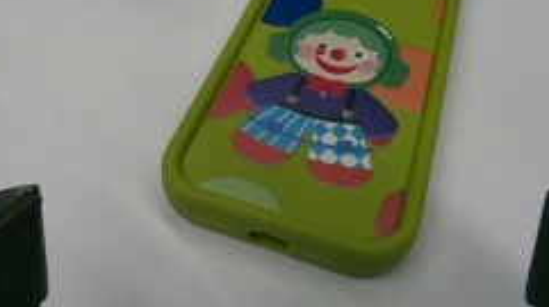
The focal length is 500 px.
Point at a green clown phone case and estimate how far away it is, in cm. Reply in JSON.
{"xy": [301, 146], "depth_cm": 14.8}
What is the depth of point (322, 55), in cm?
17.1
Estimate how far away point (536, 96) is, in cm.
17.2
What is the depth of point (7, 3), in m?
0.209
